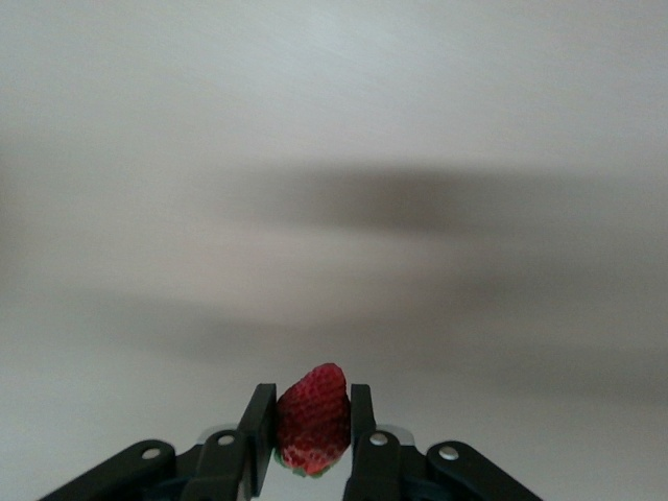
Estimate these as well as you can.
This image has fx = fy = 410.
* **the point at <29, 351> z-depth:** 25.3 centimeters
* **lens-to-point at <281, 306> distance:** 22.6 centimeters
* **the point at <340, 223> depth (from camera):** 20.8 centimeters
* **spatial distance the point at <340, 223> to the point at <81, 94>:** 14.3 centimeters
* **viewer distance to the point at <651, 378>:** 21.9 centimeters
